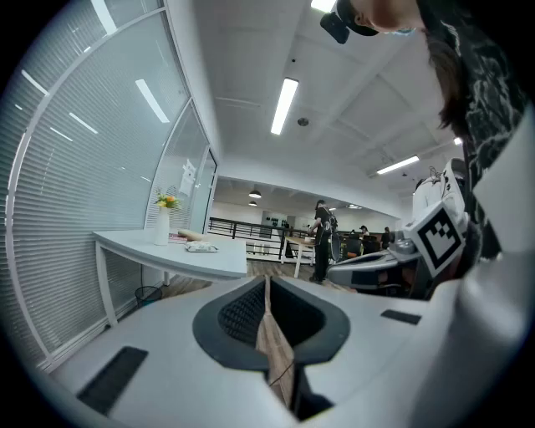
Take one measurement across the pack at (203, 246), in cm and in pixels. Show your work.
Actual span ≈ 17.4 cm
Opposite edges: (185, 246), (214, 246)
Span in pixels = 214 − 185 = 29 px
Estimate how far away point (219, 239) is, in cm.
128.6
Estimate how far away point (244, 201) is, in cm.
460.6
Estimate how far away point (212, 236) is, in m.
1.37
